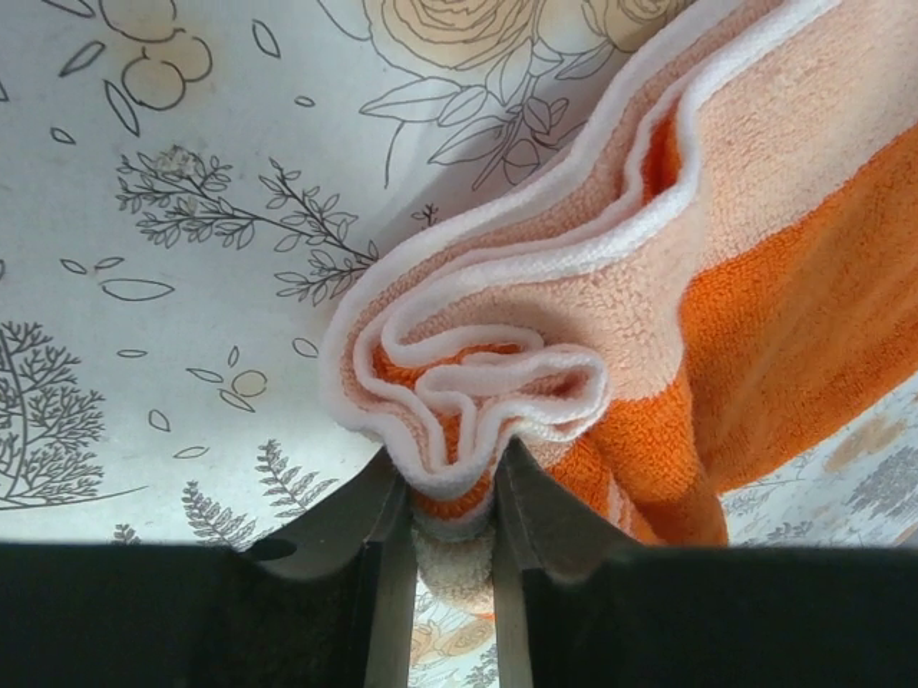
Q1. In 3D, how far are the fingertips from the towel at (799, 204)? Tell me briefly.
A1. The separation between the fingertips and the towel at (799, 204) measures 9.8 centimetres.

